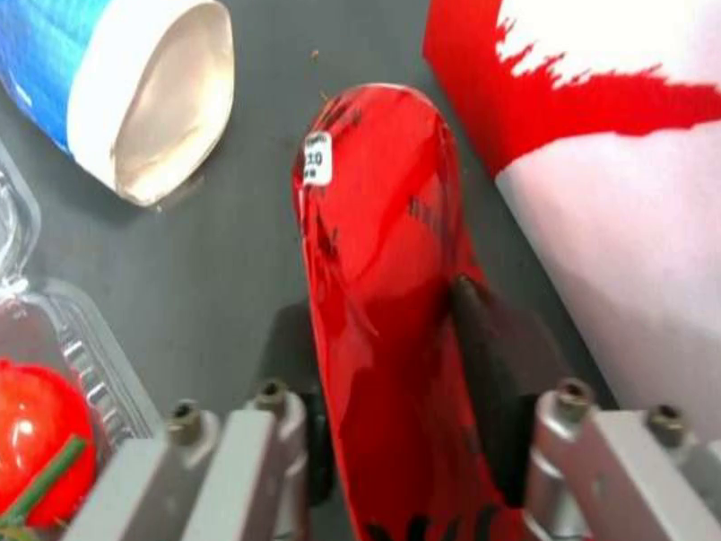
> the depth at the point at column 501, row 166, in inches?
Around 6.3 in.
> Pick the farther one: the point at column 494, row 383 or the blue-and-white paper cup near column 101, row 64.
The blue-and-white paper cup near column 101, row 64.
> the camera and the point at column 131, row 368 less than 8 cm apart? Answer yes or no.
No.
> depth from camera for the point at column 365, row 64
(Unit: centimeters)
Around 21.2 cm.
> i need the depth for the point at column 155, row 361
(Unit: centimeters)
Around 13.7 cm.
